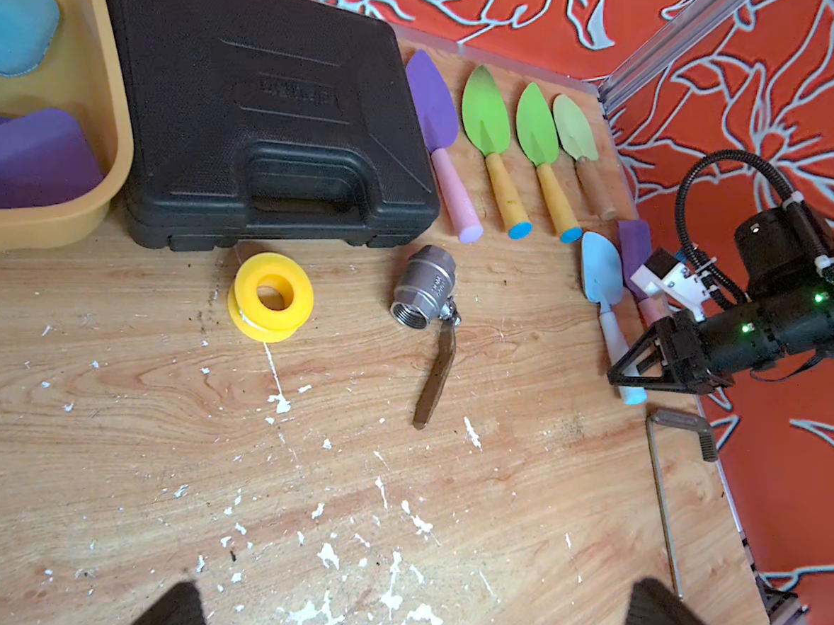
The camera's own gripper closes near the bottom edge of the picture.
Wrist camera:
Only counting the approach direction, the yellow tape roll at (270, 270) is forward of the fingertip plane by 27.1 centimeters.
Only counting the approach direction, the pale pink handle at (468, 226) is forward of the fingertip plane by 38.7 centimeters.
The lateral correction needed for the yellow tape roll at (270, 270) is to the left.
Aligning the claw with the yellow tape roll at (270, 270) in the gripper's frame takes 10.4 centimeters to the left and 3.0 centimeters down.
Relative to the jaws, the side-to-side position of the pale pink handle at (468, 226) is 5.4 centimeters to the right.
